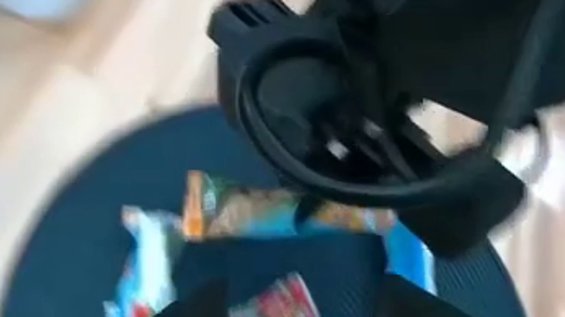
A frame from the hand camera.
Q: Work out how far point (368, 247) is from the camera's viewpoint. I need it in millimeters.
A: Point (368, 247) sits about 392 millimeters away.
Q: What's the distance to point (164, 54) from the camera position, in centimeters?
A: I'd estimate 42.5 centimeters.
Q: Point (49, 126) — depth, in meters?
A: Somewhere near 0.354 meters.
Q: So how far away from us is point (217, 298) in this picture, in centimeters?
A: Estimated at 9.0 centimeters.
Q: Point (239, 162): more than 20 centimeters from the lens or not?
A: Yes.
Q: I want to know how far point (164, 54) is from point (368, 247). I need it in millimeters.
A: I'd say 219 millimeters.
